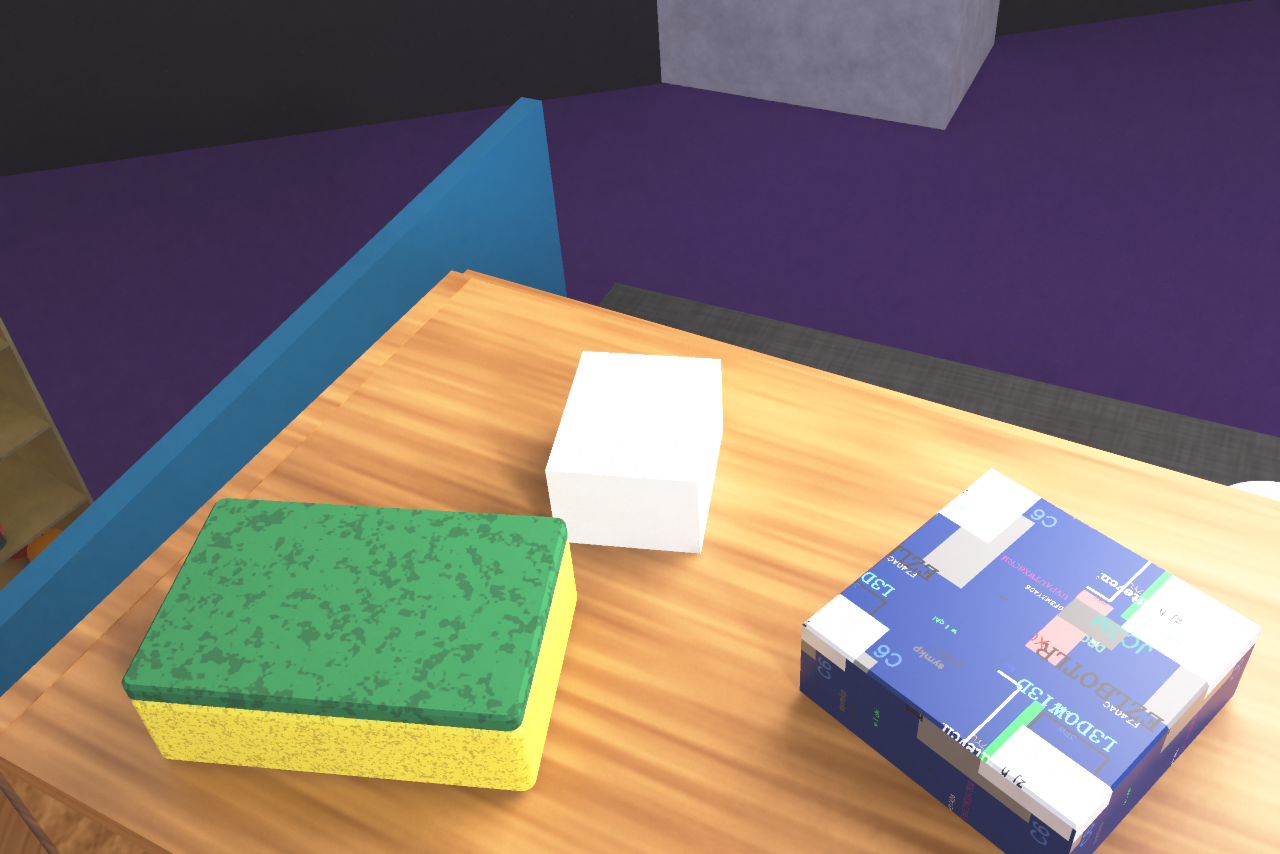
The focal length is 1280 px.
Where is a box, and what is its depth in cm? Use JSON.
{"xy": [1024, 667], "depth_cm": 29.5}
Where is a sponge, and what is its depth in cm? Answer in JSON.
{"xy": [361, 643], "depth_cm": 30.8}
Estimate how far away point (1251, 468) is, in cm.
94.3
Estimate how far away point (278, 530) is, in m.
0.337
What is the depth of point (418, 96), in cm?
325.6
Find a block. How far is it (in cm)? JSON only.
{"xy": [638, 451], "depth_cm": 35.5}
